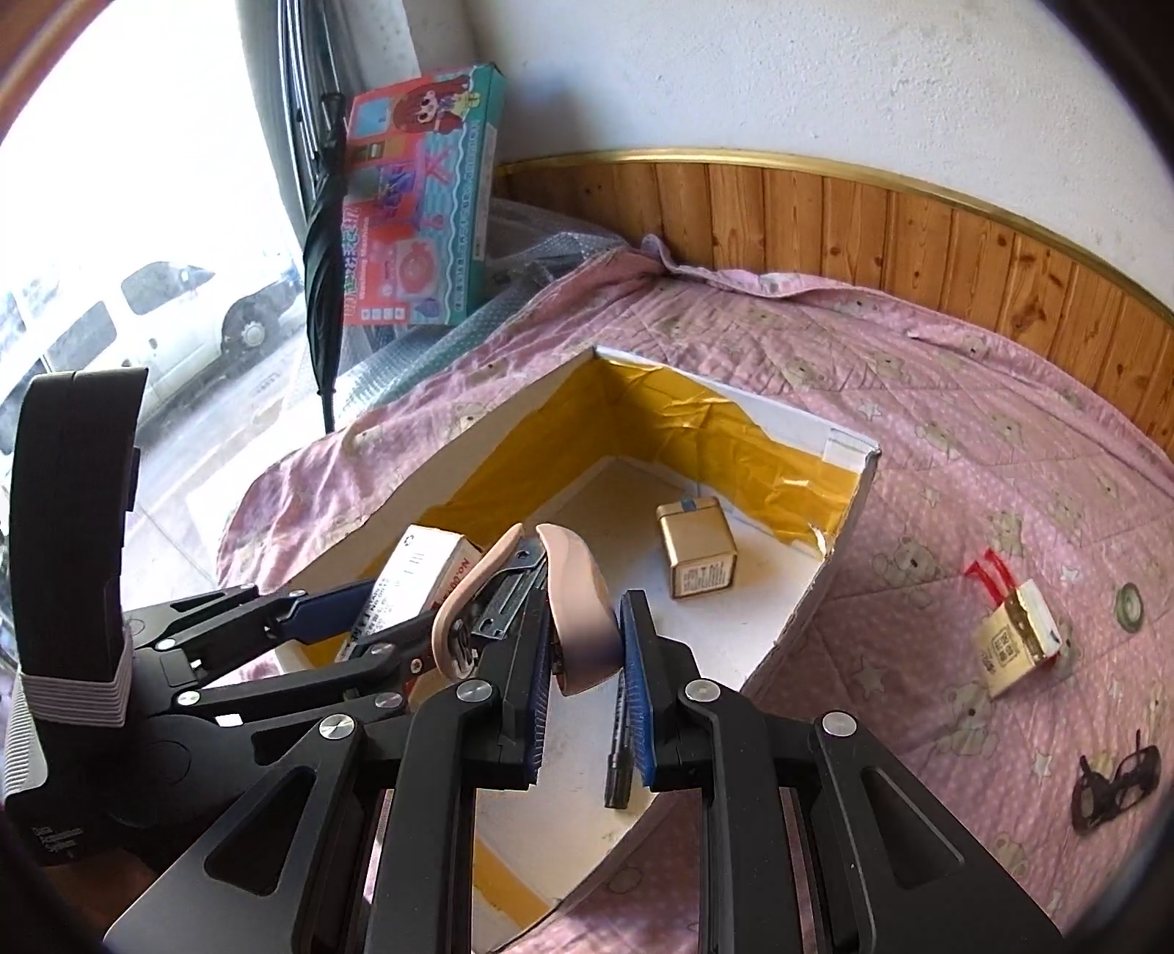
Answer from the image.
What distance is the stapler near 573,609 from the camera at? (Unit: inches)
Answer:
The stapler near 573,609 has a depth from the camera of 4.4 in.
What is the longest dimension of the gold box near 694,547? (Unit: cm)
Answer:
End to end, the gold box near 694,547 spans about 6.6 cm.
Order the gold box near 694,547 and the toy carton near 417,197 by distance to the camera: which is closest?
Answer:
Looking at the gold box near 694,547 and the toy carton near 417,197, the camera sits closer to the gold box.
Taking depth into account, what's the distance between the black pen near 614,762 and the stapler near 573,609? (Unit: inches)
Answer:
Measured point to point, the black pen near 614,762 and the stapler near 573,609 are 7.0 in apart.
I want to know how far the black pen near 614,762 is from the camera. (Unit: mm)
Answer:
The depth of the black pen near 614,762 is 230 mm.
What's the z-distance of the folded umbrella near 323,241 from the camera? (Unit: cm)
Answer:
In this image, the depth of the folded umbrella near 323,241 is roughly 55.7 cm.
